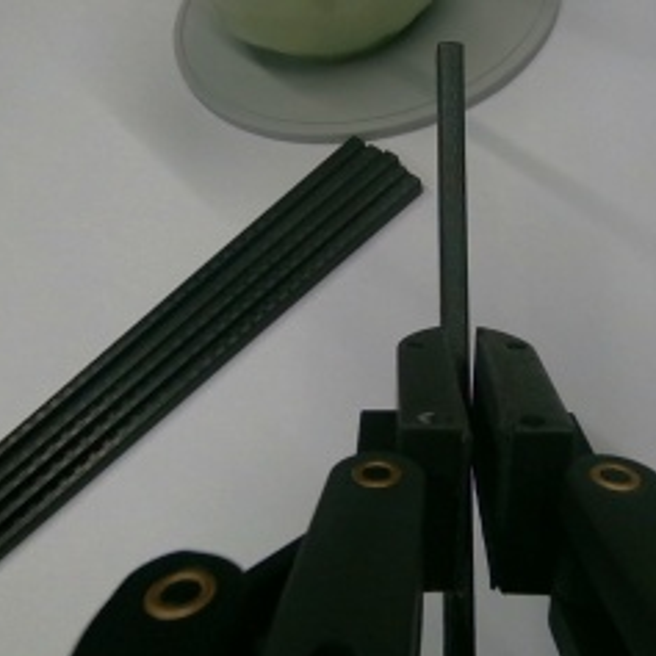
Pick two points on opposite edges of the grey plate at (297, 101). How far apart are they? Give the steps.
Real span ≈ 13.1 cm
Edges: (184, 70), (518, 70)
Span in pixels = 518 - 184 = 334 px
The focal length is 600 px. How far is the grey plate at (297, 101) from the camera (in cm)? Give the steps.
Distance from the camera = focal length · real span / span in pixels = 600 · 13.1 / 334 = 23.5 cm
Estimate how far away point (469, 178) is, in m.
0.200
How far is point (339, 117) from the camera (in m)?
0.215
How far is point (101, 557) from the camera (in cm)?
15.9
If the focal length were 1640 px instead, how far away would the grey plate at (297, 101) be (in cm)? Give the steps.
Distance from the camera = focal length · real span / span in pixels = 1640 · 13.1 / 334 = 64.3 cm
